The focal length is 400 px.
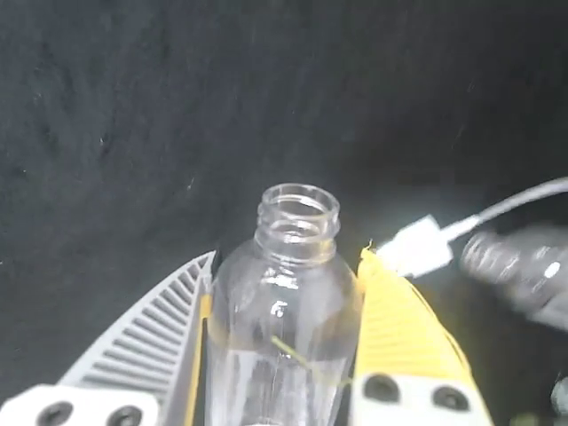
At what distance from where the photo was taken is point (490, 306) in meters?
0.213

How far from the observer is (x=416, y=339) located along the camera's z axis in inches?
3.72

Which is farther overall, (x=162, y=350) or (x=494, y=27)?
(x=494, y=27)

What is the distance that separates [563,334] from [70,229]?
26.7 centimetres

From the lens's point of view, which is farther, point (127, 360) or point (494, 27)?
point (494, 27)

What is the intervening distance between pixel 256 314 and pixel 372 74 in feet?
0.409

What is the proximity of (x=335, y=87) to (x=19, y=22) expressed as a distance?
0.144m

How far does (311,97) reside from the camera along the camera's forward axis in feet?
0.608

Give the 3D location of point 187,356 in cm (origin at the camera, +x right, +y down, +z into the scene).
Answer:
(-2.0, 3.4, 9.3)

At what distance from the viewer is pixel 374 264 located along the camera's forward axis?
0.127 meters

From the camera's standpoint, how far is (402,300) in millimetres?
109

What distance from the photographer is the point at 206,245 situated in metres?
0.208

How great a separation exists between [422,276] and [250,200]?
98mm

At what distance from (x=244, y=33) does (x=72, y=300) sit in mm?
165

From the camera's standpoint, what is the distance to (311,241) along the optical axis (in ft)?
0.371

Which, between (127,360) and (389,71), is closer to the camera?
(127,360)

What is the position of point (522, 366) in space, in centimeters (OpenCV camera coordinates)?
(13.8, 8.8, 22.3)

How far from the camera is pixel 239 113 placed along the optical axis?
0.618 ft

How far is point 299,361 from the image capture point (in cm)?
10.8

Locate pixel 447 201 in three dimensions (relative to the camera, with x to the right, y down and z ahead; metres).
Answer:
(0.085, -0.003, 0.198)
